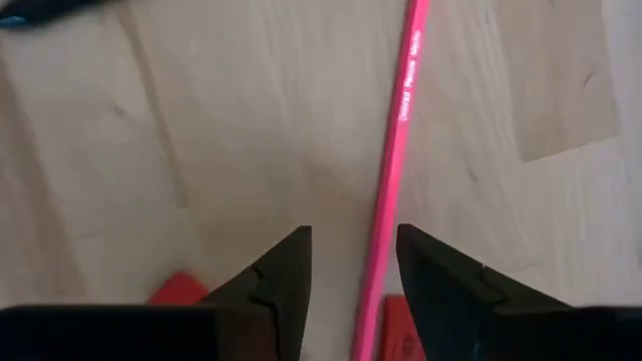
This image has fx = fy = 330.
side offset from the gripper to the red eraser at (182, 291) (inches; positive means right)	-3
TCP approach distance the thin pink stick at (388, 194) (inches)	1
Fingers up or down in cam image for the red eraser at (182, 291)	down
required lateral move for the thin pink stick at (388, 194)	right
